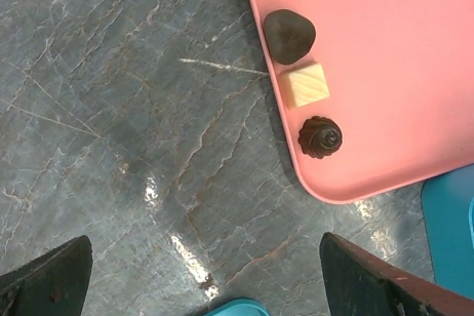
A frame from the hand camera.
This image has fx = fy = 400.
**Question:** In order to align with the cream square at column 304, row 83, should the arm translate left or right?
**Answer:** Right, no doubt.

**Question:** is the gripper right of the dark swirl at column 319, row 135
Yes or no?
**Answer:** No

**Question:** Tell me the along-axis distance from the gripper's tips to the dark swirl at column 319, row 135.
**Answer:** I'd say 119 millimeters.

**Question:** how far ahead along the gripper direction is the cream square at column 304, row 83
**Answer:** 141 millimeters or so.

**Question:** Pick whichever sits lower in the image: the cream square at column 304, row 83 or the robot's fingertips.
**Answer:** In the image, the robot's fingertips appear lower than the cream square at column 304, row 83.

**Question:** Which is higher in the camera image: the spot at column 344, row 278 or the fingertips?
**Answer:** The fingertips are higher in the camera image.

